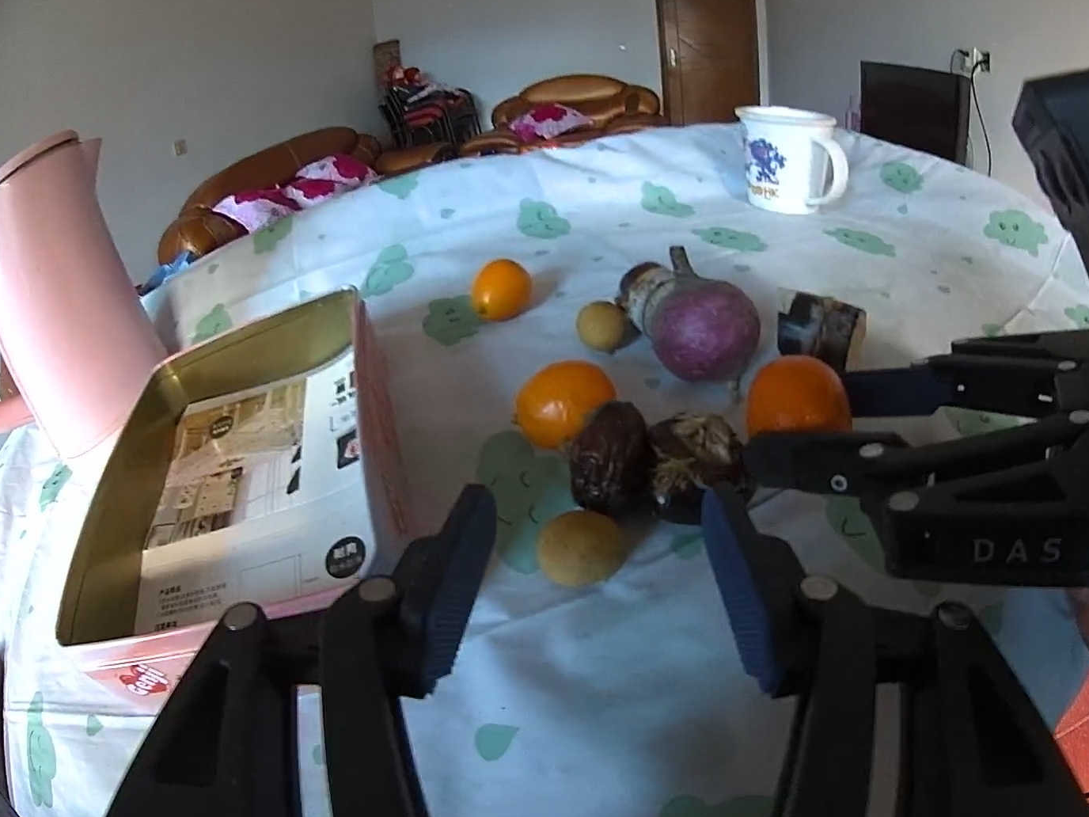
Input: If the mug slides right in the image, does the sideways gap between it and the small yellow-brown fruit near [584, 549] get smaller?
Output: No
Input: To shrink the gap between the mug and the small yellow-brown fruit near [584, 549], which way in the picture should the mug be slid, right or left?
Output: Left
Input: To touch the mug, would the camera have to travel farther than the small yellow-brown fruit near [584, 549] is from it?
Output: Yes
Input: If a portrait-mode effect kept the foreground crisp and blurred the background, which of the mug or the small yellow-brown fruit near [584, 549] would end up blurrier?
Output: The mug
